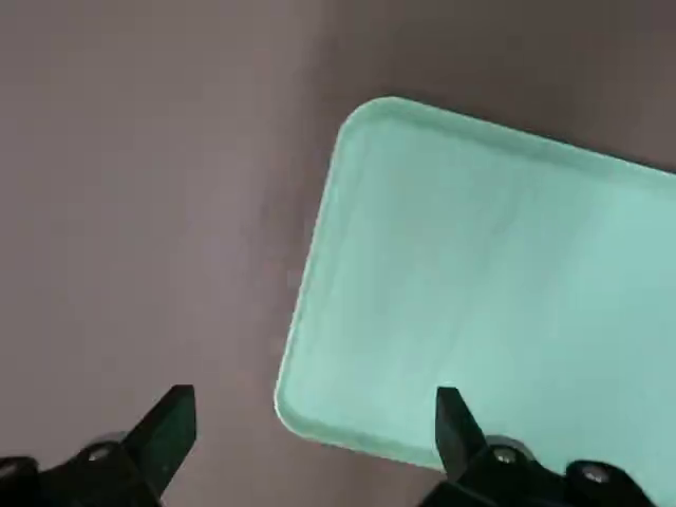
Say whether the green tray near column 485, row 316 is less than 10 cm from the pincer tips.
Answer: No
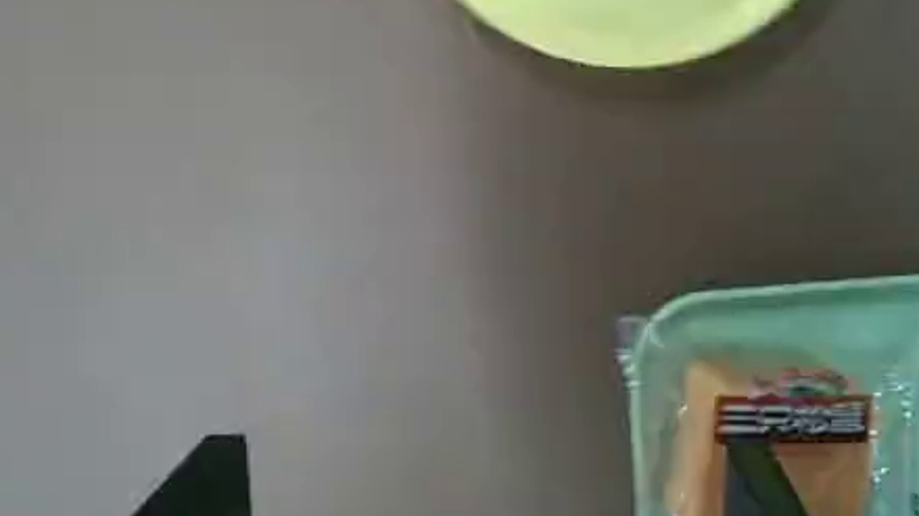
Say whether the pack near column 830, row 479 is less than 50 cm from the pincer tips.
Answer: Yes
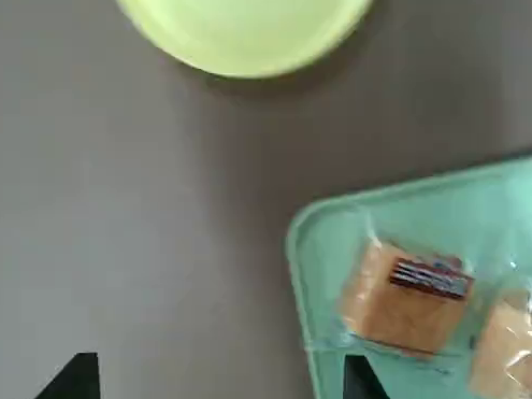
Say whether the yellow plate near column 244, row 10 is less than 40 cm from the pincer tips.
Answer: Yes
